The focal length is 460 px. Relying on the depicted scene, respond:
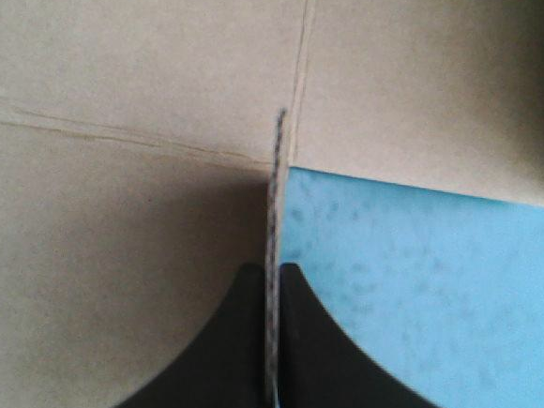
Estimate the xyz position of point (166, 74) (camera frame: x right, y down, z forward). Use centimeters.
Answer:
(-3.7, -4.6, 16.0)

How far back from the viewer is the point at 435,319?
0.183m

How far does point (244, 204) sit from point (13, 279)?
0.080m

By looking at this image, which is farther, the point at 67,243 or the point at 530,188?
the point at 530,188

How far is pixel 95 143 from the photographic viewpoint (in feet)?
0.512

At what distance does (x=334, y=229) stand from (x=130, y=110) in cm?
8.5

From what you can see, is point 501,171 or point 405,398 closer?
point 405,398

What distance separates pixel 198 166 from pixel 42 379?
8.7 centimetres

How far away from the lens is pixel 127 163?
158 mm

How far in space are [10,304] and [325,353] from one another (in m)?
0.120

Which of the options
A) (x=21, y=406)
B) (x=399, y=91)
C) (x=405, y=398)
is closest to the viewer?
(x=405, y=398)

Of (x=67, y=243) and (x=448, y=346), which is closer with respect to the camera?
(x=67, y=243)

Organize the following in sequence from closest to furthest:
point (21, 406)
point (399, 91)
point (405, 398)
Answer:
point (405, 398) → point (21, 406) → point (399, 91)

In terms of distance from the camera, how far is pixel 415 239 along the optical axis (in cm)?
18.0

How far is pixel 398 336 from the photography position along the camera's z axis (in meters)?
0.180

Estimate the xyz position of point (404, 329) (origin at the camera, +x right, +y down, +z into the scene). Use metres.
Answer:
(0.050, 0.047, 0.180)

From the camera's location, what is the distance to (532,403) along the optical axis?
0.632ft

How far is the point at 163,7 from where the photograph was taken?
159 millimetres

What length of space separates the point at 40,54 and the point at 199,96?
0.176 feet

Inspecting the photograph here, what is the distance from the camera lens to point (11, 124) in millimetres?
151

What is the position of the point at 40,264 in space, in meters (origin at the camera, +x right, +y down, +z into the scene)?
(-0.076, 0.020, 0.153)

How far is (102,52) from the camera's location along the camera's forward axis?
0.156 meters

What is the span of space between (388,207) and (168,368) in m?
0.121
